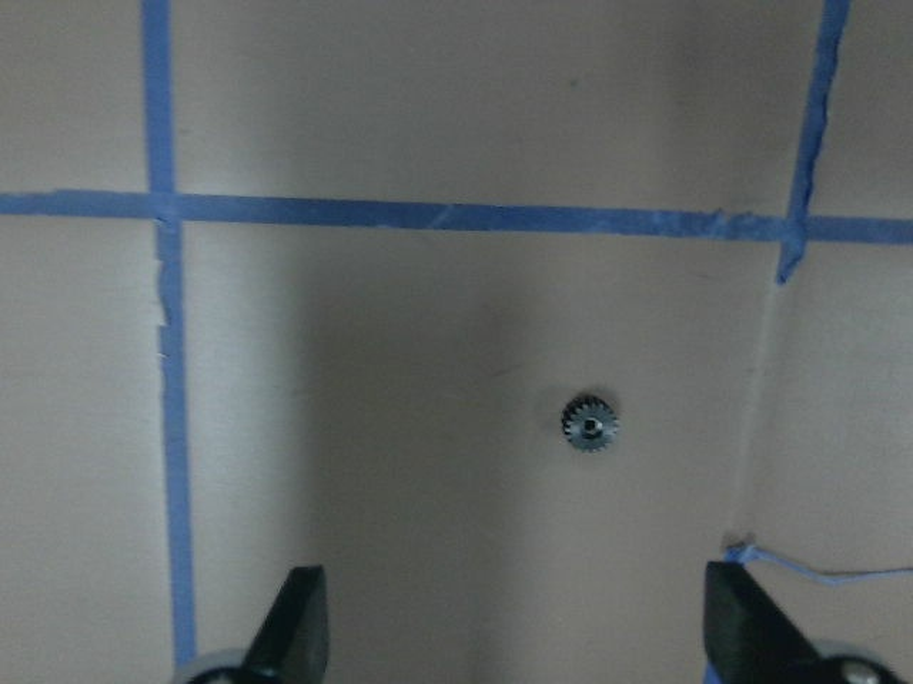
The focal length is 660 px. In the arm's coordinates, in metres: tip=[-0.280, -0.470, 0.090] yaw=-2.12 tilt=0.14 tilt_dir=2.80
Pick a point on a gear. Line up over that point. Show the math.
Gear: pixel (588, 419)
Going straight down, the gripper lands at: (484, 428)
Gap right in the image ~ 0.041 m
Gap up in the image ~ 0.004 m
Image right, in the arm's axes = (cos(yaw), sin(yaw)) = (cos(-2.12), sin(-2.12)) = (-0.522, -0.853)
Image up, in the arm's axes = (-sin(yaw), cos(yaw)) = (0.853, -0.522)
Move = gap right * image right + gap up * image up = 0.041 * (-0.522, -0.853) + 0.004 * (0.853, -0.522) = (-0.018, -0.037) m
Goal = tip + move = (-0.280, -0.470) + (-0.018, -0.037) = (-0.298, -0.507) m
Length of the move = sqrt((-0.018)**2 + (-0.037)**2) = 0.041 m
Lined up before moving (within 0.02 m)? 0.041 >= 0.02, so no
